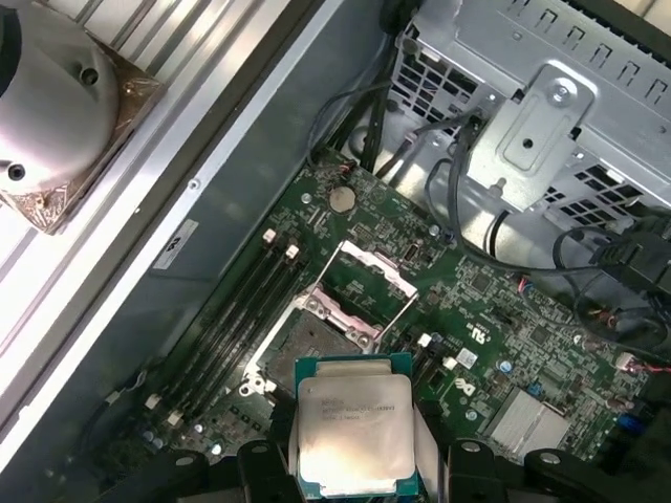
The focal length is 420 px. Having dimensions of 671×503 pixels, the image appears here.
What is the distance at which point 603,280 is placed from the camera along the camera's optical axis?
31.3cm

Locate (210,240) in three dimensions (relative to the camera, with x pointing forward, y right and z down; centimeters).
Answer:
(25.2, -7.4, -0.9)

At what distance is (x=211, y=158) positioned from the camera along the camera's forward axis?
0.570 ft

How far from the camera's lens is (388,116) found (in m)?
0.344

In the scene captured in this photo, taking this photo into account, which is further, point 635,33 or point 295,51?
point 635,33

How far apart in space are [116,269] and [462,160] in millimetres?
196

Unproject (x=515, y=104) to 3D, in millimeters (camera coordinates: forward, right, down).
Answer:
(241, 106, -89)

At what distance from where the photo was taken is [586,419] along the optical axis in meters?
0.306

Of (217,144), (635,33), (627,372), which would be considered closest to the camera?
(217,144)

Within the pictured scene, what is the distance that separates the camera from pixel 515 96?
24.6 centimetres

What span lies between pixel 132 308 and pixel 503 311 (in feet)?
0.833

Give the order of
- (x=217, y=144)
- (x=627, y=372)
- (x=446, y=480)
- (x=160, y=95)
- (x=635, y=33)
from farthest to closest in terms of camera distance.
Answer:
(x=160, y=95) → (x=627, y=372) → (x=635, y=33) → (x=217, y=144) → (x=446, y=480)

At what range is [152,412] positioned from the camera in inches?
12.30

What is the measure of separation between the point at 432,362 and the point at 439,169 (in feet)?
0.497

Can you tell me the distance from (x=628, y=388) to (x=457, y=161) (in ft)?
0.723

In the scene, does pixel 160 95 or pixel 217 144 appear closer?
pixel 217 144

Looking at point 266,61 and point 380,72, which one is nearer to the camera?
point 266,61

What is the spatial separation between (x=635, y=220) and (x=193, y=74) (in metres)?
0.357

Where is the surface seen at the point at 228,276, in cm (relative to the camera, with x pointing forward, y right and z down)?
(31.8, -8.0, 1.5)

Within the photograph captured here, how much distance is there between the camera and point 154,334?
0.907 ft

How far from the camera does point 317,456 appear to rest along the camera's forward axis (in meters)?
0.153

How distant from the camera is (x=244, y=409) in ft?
1.021

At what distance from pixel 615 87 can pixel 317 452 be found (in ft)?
0.841
